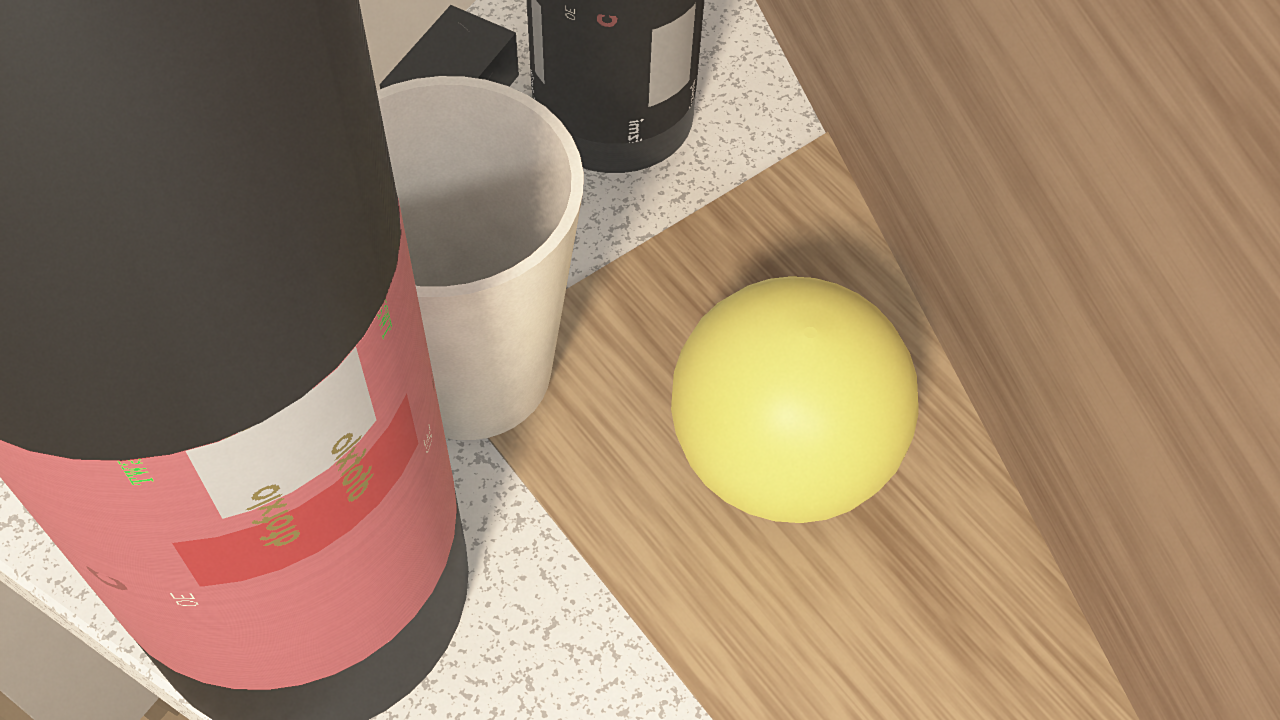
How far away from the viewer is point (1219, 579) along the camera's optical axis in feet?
0.997

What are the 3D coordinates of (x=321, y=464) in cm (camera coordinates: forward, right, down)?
(24.5, -5.8, 1.9)

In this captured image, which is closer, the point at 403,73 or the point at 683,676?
the point at 683,676

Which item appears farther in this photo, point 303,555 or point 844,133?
point 844,133

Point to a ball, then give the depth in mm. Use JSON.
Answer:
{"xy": [795, 399], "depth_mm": 334}

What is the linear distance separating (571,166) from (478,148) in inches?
1.61

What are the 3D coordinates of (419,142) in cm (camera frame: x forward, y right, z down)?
(36.3, -5.9, -5.8)

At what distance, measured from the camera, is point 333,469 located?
0.818 feet

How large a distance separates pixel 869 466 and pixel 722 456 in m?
0.037

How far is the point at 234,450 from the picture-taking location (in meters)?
0.225

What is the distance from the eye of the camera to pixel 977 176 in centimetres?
36.6

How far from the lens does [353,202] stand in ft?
0.690

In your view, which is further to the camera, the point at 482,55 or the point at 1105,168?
the point at 482,55

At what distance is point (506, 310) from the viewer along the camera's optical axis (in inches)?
13.00

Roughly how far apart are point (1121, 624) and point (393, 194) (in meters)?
0.228

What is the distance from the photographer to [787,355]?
1.103 ft

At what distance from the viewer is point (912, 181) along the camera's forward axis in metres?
0.407

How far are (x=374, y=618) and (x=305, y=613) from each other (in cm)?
2.5
